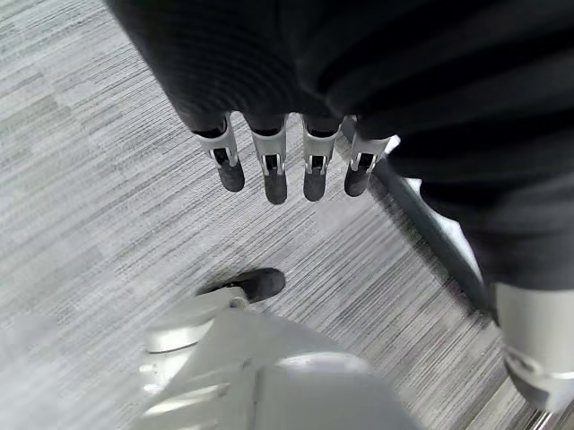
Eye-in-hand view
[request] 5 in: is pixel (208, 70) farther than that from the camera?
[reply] No.
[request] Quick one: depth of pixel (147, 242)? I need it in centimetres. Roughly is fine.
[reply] Approximately 59 cm.
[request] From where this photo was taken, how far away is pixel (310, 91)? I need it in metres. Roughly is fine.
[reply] Approximately 0.07 m.
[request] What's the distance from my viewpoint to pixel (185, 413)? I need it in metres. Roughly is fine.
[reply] Approximately 0.15 m.
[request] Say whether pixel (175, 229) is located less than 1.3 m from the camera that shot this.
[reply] Yes.
